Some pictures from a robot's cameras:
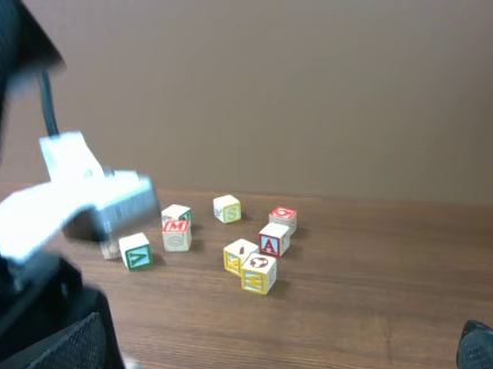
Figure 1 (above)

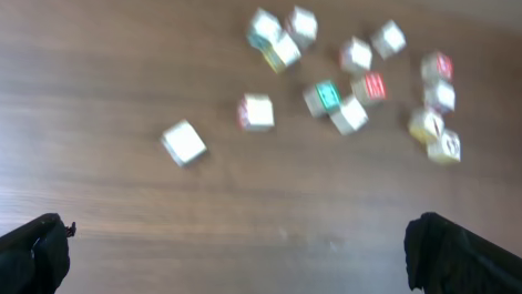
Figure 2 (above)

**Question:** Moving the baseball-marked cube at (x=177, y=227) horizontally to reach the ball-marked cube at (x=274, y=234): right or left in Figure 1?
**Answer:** Right

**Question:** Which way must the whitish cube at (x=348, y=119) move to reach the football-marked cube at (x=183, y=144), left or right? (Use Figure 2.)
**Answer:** Left

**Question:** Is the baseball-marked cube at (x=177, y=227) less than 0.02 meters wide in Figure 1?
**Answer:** Nope

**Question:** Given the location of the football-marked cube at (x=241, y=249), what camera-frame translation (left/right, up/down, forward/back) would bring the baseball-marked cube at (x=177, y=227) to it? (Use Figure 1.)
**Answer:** 0.087 meters right, 0.022 meters down and 0.047 meters back

